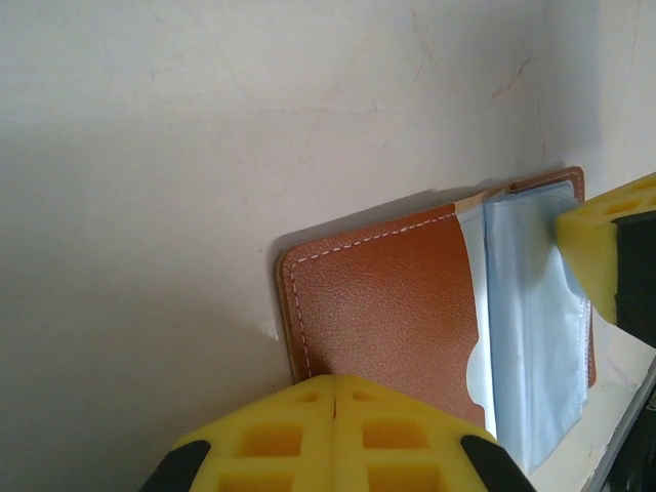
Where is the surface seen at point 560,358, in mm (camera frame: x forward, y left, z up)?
(159, -92, -45)

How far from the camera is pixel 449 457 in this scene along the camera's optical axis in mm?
58

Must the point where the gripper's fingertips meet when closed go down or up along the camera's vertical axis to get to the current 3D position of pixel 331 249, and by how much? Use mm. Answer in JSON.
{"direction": "up", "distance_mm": 34}

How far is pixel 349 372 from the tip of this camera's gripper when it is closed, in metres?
0.007

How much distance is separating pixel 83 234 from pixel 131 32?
3.4 centimetres

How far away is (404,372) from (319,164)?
0.060 metres

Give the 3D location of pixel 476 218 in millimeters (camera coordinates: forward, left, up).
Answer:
(125, -46, 8)

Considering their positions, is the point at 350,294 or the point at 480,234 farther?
the point at 480,234

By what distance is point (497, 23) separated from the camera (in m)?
0.137

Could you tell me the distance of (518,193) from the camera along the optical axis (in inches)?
5.59

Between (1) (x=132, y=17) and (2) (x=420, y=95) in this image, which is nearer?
(1) (x=132, y=17)

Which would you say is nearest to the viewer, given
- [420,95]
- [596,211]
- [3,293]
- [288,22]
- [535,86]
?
[3,293]

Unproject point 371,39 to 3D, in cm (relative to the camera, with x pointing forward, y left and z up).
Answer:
(9.9, -1.1, 5.1)

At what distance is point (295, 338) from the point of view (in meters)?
0.088

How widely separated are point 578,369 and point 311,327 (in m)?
0.142

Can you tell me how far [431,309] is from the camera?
0.114 metres

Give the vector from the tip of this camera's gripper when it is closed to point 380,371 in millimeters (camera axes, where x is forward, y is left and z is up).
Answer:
(10, -12, 2)

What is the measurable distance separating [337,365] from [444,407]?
0.048 metres

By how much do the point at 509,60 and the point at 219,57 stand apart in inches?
4.47

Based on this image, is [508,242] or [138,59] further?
[508,242]

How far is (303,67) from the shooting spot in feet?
0.286

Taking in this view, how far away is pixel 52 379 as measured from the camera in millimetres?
61

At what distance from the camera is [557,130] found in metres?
0.172

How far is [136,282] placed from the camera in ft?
0.224

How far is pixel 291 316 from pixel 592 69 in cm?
20.1

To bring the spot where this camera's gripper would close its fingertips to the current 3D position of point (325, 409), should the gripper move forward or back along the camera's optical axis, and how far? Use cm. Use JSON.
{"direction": "back", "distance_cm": 2.0}

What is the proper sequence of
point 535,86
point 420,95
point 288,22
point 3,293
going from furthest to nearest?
point 535,86 → point 420,95 → point 288,22 → point 3,293
